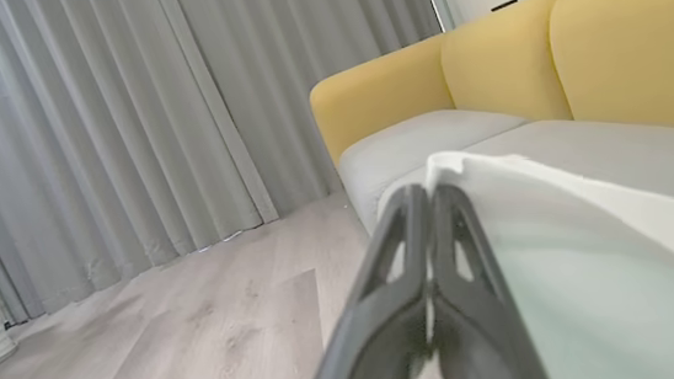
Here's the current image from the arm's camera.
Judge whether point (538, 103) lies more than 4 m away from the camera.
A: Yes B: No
B
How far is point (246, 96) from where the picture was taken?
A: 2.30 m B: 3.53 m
B
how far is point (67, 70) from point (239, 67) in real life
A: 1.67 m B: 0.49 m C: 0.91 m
C
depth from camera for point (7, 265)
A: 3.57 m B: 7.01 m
A
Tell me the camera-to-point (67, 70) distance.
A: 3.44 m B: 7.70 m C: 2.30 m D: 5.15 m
A
